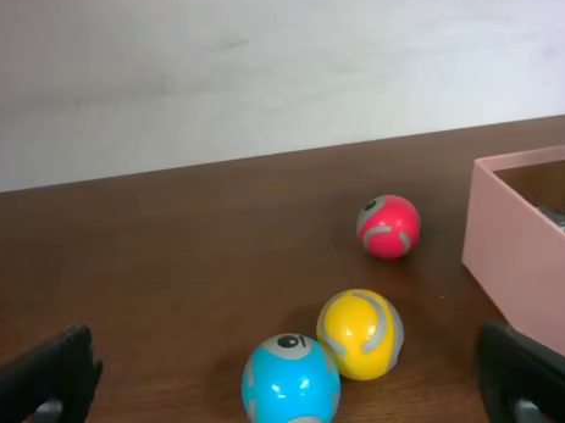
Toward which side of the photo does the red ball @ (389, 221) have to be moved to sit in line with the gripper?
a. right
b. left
b. left
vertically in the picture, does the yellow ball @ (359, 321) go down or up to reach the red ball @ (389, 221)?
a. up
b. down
a. up
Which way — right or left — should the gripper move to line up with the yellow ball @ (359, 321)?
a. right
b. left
a. right
